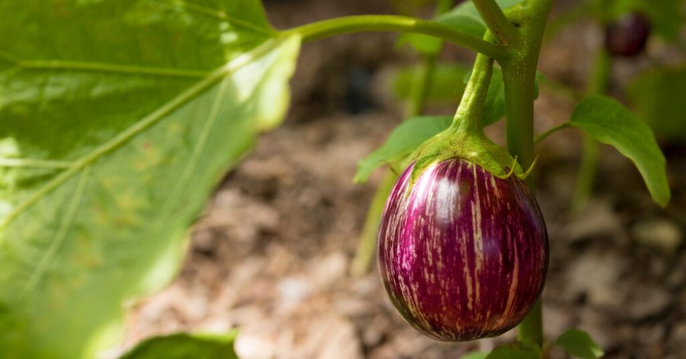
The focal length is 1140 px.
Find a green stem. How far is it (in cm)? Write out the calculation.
Pixel: (400, 27)
Edges: (285, 31), (505, 48)
Size in the image = sqrt((505 - 285)**2 + (48 - 31)**2) = 221 px
Physical size ~ 8.7 cm
Depth = focal length * physical size / size in the image = 1140 * 8.7 / 221 = 44.9 cm
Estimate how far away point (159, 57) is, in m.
0.47
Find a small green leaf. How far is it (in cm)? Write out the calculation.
Pixel: (626, 140)
Edges: (586, 99), (669, 196)
Size in the image = sqrt((669 - 586)**2 + (196 - 99)**2) = 128 px
Physical size ~ 5.6 cm
Depth = focal length * physical size / size in the image = 1140 * 5.6 / 128 = 49.9 cm
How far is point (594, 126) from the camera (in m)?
0.50
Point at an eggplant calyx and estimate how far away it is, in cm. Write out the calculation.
Pixel: (464, 152)
Edges: (412, 153), (532, 165)
Size in the image = sqrt((532 - 412)**2 + (165 - 153)**2) = 121 px
Physical size ~ 4.8 cm
Depth = focal length * physical size / size in the image = 1140 * 4.8 / 121 = 45.2 cm
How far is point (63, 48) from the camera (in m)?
0.47
